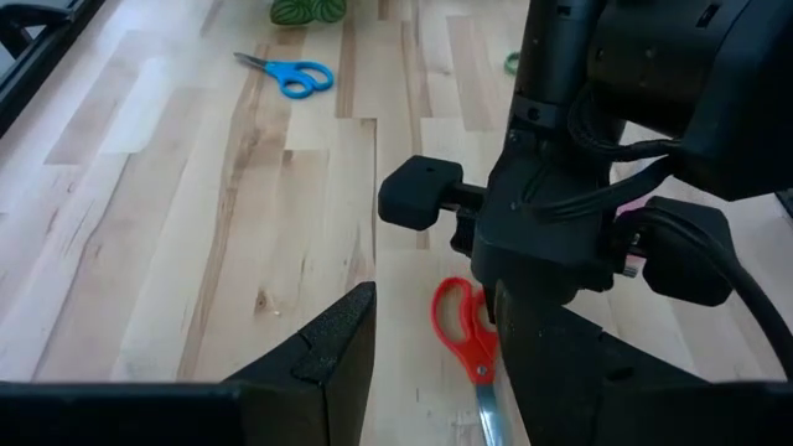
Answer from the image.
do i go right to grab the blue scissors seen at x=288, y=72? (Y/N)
N
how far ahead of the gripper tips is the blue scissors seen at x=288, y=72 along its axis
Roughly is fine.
37 cm
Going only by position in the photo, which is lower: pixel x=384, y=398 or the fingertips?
pixel x=384, y=398
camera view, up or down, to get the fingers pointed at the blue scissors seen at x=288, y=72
up
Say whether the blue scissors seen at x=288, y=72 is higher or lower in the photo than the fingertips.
higher
